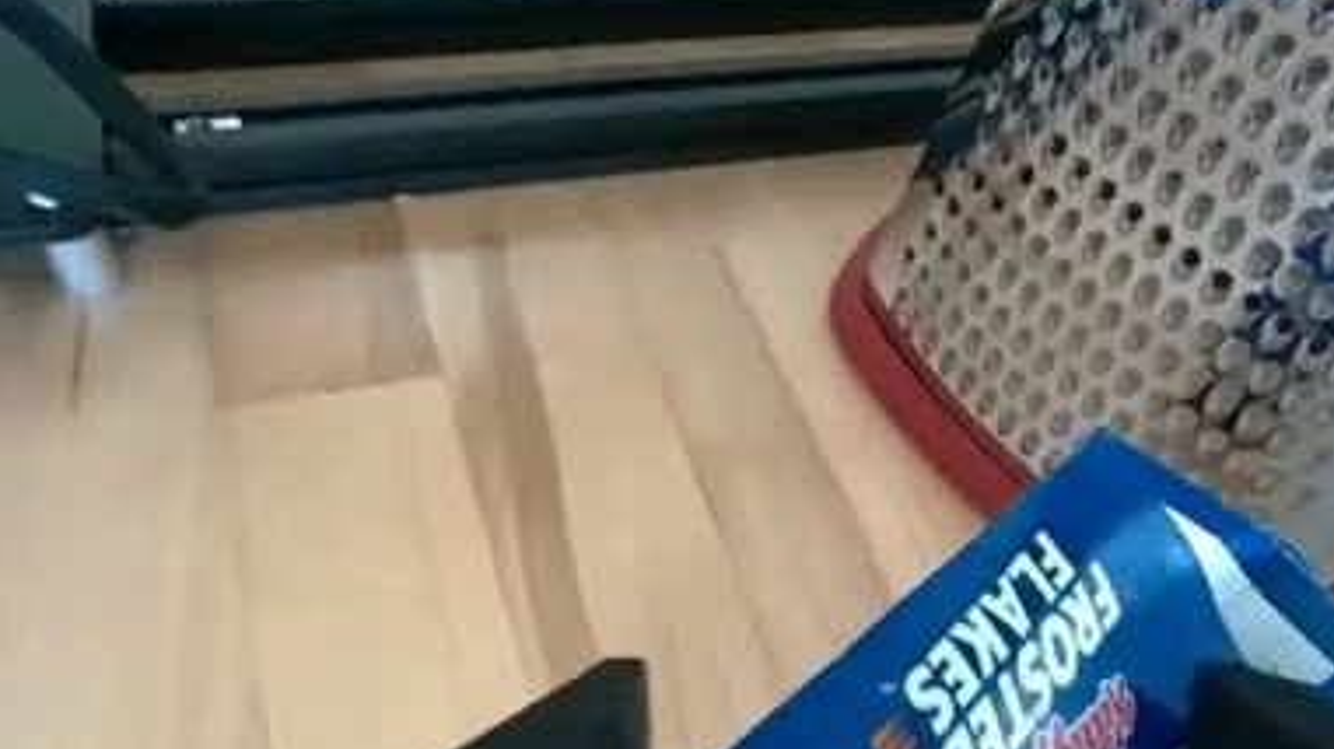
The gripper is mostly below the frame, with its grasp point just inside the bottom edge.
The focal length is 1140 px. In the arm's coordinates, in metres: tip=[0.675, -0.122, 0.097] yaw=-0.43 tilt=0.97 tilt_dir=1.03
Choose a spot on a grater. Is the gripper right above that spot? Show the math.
Grater: pixel (1290, 176)
Going straight down, the gripper lands at: (934, 711)
Gap right in the picture ≈ 0.073 m
Gap up in the picture ≈ 0.114 m
Picture right, in the arm's axes = (cos(yaw), sin(yaw)) = (cos(-0.43), sin(-0.43)) = (0.909, -0.417)
Picture up, in the arm's axes = (-sin(yaw), cos(yaw)) = (0.417, 0.909)
Move = gap right * picture right + gap up * picture up = 0.073 * (0.909, -0.417) + 0.114 * (0.417, 0.909) = (0.114, 0.073) m
Goal = tip + move = (0.675, -0.122) + (0.114, 0.073) = (0.789, -0.049) m
Distance to move = sqrt(0.114^2 + 0.073^2) = 0.135 m
Lined up (within 0.02 m)? 0.135 >= 0.02, so no
